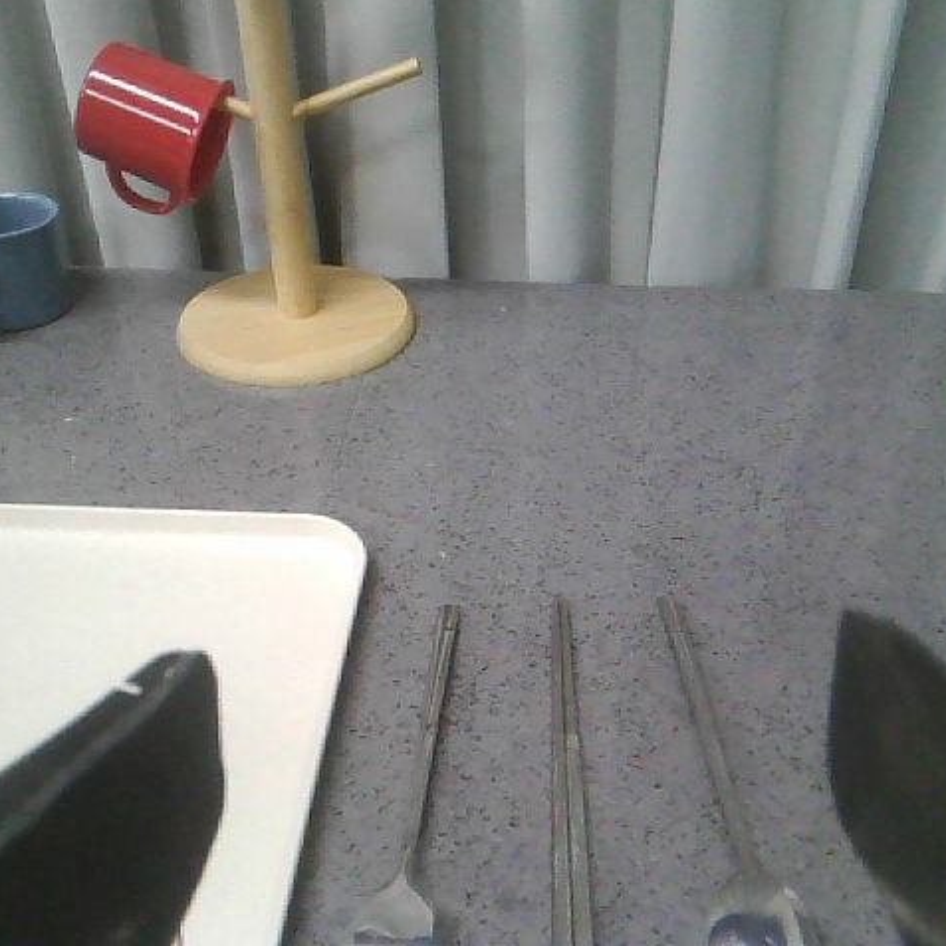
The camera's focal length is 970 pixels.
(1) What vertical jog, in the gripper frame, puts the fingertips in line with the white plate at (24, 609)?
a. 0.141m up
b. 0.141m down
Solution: b
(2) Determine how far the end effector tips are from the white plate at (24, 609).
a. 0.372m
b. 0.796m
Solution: a
